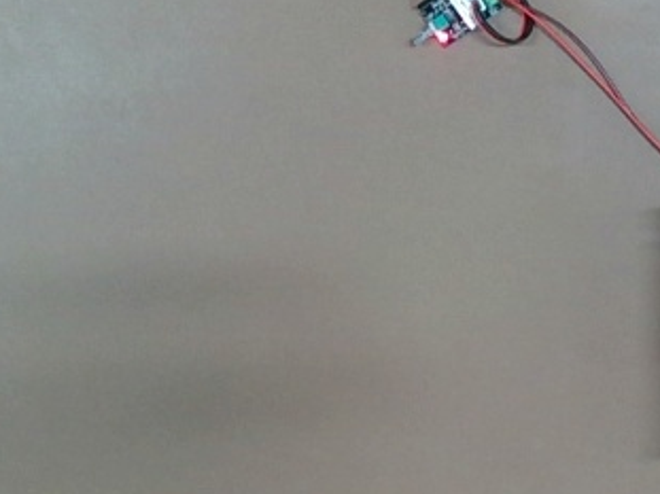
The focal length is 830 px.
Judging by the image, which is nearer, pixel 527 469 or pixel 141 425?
pixel 527 469

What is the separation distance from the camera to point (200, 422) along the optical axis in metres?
0.645

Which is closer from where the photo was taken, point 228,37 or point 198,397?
point 228,37

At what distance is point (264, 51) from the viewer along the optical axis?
1.947 ft

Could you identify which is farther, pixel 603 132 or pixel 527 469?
pixel 527 469

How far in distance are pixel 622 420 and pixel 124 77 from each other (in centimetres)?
44.3

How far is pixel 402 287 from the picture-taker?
1.977 ft

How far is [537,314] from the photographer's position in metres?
0.588

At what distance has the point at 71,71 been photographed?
620 mm

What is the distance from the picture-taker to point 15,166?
2.096 feet

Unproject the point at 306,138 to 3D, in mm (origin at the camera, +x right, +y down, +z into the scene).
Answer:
(-15, -78, 598)

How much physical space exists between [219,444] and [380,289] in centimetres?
17.4

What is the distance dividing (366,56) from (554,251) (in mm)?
194

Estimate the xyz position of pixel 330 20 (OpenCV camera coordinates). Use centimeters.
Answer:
(0.1, -16.0, 58.2)

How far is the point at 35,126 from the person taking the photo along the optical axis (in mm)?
631

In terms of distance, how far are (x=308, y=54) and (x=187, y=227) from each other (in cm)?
15.5

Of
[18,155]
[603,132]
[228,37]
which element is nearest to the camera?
[603,132]

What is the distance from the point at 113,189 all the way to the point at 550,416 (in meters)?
0.364

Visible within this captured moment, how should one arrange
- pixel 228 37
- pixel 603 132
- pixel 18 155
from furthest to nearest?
pixel 18 155 > pixel 228 37 > pixel 603 132

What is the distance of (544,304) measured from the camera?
0.586 meters

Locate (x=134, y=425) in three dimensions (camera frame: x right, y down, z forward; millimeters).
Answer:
(-146, 136, 655)

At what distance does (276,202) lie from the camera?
1.998 ft

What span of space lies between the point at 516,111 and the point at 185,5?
0.808ft
